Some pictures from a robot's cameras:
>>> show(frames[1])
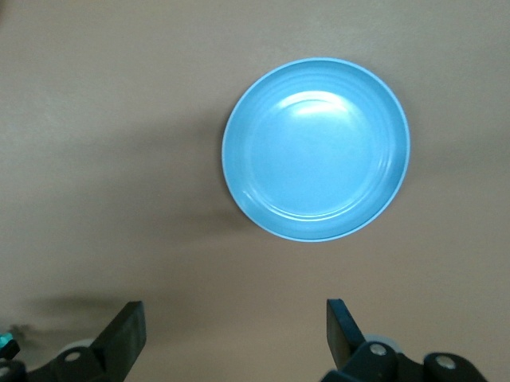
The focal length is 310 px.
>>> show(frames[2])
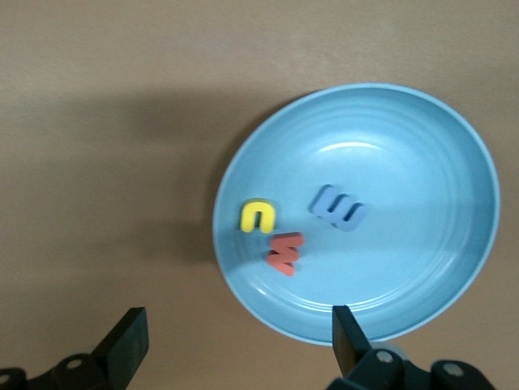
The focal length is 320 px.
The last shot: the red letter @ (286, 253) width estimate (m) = 0.02
